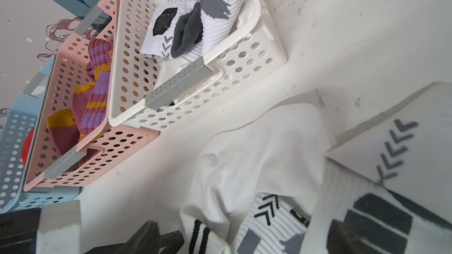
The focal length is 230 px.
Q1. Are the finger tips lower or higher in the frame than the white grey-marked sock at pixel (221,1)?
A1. Lower.

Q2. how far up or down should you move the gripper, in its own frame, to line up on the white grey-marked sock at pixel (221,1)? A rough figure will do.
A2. Up 7 centimetres.

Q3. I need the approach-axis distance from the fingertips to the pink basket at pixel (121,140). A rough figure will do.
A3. 19 centimetres.

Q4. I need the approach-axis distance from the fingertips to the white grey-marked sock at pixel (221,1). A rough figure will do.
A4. 21 centimetres.

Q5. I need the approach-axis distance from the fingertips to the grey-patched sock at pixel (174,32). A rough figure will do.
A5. 24 centimetres.

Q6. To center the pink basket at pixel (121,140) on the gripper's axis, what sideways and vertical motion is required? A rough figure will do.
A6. Left 17 centimetres, down 9 centimetres.

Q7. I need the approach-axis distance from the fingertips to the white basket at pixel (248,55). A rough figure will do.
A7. 15 centimetres.

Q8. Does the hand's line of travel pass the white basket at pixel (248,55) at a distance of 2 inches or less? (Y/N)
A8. Y.

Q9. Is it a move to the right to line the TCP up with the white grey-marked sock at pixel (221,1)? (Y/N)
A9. N.

